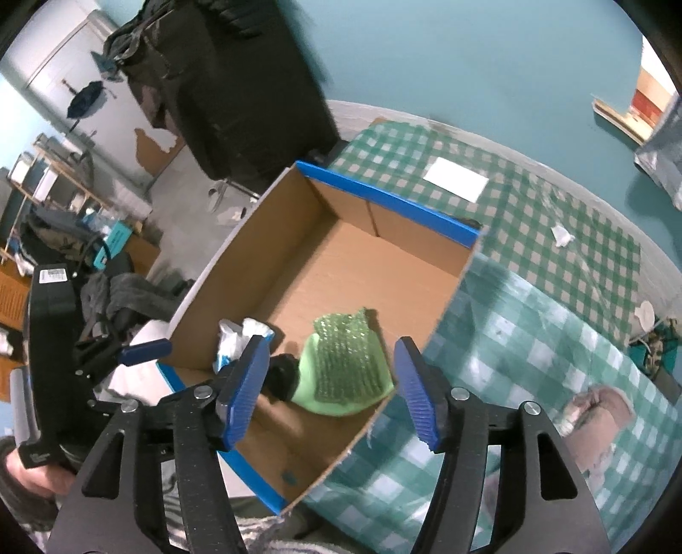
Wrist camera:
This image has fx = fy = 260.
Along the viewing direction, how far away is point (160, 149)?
Roughly 2101 millimetres.

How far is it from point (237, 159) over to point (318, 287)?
806 millimetres

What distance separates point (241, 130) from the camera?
About 795 millimetres from the camera.

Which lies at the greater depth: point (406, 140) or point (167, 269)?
Point (167, 269), I'd say.

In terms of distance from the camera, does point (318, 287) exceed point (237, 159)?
No.

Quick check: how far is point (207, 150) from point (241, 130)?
Approximately 203 millimetres.

